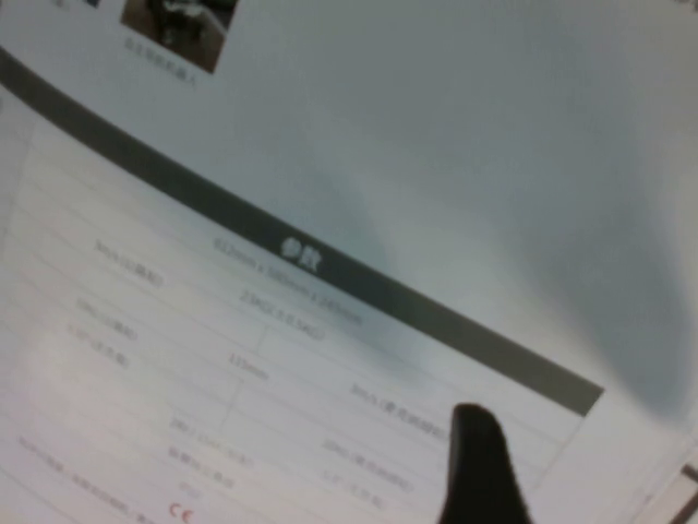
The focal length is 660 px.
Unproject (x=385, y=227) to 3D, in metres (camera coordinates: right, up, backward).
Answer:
(0.008, 0.010, -0.134)

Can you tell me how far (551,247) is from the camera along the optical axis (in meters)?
0.129

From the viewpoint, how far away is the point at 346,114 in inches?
5.13

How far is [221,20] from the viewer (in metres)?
0.131

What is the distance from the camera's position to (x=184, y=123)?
0.455ft

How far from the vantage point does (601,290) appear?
12.9 cm

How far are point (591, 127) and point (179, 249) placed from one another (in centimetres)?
8.8

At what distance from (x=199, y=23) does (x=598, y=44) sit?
7.6cm

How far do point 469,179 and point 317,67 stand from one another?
0.120 feet

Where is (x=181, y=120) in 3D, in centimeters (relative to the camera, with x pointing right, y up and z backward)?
(-3.4, 3.2, -13.9)

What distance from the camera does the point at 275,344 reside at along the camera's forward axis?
0.147 meters

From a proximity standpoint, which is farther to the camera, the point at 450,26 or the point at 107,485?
the point at 107,485

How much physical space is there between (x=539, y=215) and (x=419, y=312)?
0.101ft

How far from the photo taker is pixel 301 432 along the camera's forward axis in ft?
0.497

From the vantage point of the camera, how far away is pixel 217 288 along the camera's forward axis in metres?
0.147

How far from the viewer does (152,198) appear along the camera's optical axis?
0.146 metres

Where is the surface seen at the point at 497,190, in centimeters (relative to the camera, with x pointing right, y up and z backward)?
(2.9, 1.7, -12.8)

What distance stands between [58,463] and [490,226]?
12.7 centimetres

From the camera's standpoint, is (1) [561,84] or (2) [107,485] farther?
(2) [107,485]

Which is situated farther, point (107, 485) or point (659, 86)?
point (107, 485)

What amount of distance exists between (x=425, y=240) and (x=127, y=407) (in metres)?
0.085
